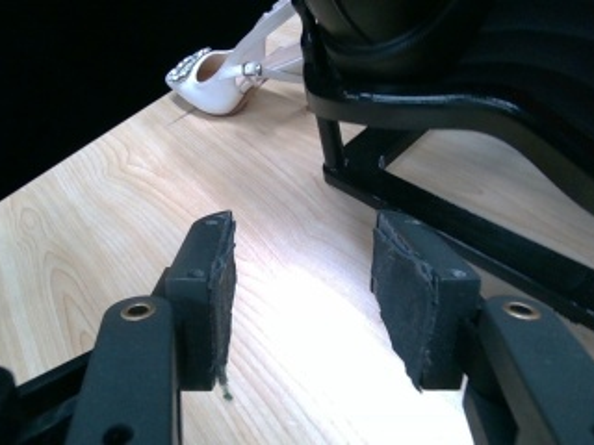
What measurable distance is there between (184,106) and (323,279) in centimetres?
31.8

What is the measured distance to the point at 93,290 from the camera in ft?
1.073

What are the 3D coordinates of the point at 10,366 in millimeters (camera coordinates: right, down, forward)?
(-221, 111, 295)

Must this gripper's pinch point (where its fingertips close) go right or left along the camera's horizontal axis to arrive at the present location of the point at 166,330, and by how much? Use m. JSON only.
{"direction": "left", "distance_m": 0.022}

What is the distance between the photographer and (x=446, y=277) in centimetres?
7.3

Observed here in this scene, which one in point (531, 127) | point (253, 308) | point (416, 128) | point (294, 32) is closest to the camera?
point (531, 127)

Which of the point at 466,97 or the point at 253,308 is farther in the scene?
the point at 253,308

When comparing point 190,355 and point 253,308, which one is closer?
point 190,355

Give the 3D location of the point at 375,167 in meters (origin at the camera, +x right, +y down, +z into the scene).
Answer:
(0.062, -0.044, 0.325)

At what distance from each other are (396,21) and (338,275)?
0.160 m

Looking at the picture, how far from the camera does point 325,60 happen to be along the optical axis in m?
0.252

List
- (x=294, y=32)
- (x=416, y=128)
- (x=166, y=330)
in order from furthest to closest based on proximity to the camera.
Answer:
(x=294, y=32) > (x=416, y=128) > (x=166, y=330)

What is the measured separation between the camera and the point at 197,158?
1.360 feet

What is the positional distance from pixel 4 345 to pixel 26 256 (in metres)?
0.098

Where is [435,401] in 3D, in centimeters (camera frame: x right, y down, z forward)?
(7.3, 9.5, 21.9)

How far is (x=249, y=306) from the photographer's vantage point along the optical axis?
0.282 meters

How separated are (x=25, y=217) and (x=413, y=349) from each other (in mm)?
465

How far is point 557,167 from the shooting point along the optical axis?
6.86 inches

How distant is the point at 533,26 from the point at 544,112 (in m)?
0.049

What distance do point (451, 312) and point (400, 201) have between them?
0.753ft

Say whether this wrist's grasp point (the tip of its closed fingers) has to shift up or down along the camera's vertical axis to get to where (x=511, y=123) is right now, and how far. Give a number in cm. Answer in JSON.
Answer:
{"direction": "up", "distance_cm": 5.1}

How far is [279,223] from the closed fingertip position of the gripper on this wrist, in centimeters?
21.6

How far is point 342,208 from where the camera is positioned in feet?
1.058

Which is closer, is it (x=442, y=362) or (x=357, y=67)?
(x=442, y=362)

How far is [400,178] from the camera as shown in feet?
1.022

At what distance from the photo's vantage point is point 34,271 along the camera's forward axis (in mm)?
360

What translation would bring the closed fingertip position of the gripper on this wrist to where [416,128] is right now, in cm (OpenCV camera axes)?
(6.3, -5.7, 11.0)
